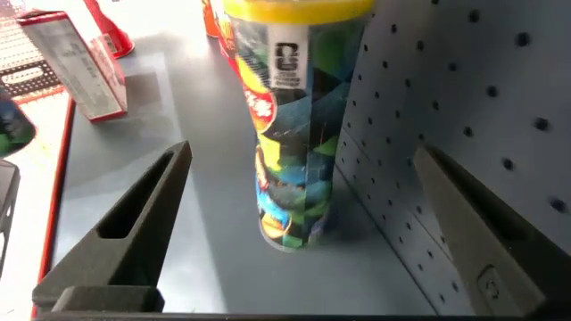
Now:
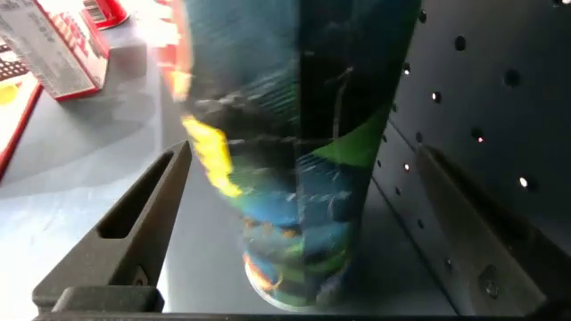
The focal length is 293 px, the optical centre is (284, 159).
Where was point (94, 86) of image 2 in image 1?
[121, 109]
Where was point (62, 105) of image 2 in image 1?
[96, 125]
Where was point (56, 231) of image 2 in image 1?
hidden
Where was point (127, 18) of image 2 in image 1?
[133, 49]
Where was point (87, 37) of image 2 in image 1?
[113, 70]
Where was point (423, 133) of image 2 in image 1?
[364, 141]
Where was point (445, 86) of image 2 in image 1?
[372, 117]
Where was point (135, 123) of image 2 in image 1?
[161, 138]
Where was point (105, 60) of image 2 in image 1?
[124, 87]
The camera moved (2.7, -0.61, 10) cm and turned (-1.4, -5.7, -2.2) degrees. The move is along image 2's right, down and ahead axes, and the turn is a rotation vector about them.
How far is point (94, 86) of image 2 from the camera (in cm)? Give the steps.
Same point in image 1: (121, 109)
Lens distortion: small
Without the rotation = (121, 109) rotated by (1.4, 5.7, 2.2) degrees = (159, 99)
Shift in x = 159 - 94 = 65 px
Pixels from centre = 159 - 284 = -125 px
Depth = (focal length * move right - pixels from centre * move ahead) / shift = (293 * 2.7 - (-125) * 10) / 65 = (791.1 - (-1250)) / 65 = 2041.1 / 65 = 31.4 cm
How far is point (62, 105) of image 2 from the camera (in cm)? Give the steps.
Same point in image 1: (96, 125)
Lens distortion: small
Without the rotation = (96, 125) rotated by (1.4, 5.7, 2.2) degrees = (136, 114)
Shift in x = 136 - 62 = 74 px
Pixels from centre = 136 - 284 = -148 px
Depth = (focal length * move right - pixels from centre * move ahead) / shift = (293 * 2.7 - (-148) * 10) / 74 = (791.1 - (-1480)) / 74 = 2271.1 / 74 = 30.7 cm
